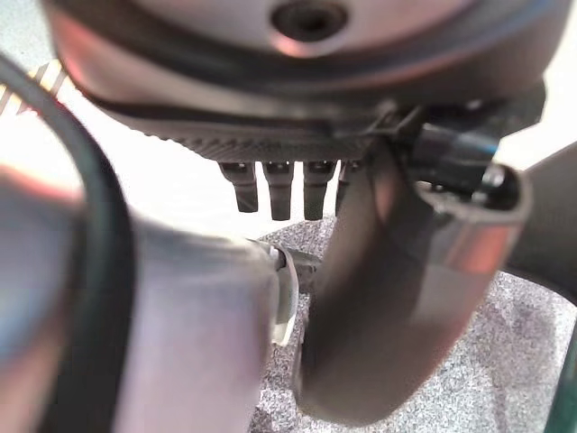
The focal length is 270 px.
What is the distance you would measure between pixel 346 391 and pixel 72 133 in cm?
12.5

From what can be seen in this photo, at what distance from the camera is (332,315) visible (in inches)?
3.10

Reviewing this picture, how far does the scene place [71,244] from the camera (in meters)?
0.073

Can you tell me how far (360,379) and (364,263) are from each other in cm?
4.1

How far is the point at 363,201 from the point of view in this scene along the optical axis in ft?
0.217

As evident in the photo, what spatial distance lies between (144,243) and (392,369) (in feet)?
0.296

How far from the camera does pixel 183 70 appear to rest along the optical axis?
0.051 metres

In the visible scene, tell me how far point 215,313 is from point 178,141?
0.229ft

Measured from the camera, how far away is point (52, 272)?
2.64 inches

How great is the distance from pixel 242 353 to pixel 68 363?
72mm

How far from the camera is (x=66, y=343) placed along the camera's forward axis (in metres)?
0.064

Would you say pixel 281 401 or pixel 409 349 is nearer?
pixel 409 349

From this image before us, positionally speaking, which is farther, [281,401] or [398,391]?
[281,401]

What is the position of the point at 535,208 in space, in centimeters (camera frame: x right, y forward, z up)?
(20.3, 23.8, 1.8)

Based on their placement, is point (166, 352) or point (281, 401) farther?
point (281, 401)

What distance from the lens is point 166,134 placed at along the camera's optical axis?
0.071 m

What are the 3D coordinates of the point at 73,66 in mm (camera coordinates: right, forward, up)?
(-43, 51, 31)

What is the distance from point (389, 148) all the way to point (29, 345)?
3.51 inches

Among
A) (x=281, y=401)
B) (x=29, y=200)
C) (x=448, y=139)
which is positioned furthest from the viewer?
(x=281, y=401)

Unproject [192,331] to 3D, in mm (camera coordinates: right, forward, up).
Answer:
(-40, 99, -37)

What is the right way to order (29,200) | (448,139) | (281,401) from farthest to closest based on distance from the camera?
(281,401) > (29,200) > (448,139)

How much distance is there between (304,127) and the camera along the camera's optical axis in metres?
0.062

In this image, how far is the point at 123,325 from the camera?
0.079m
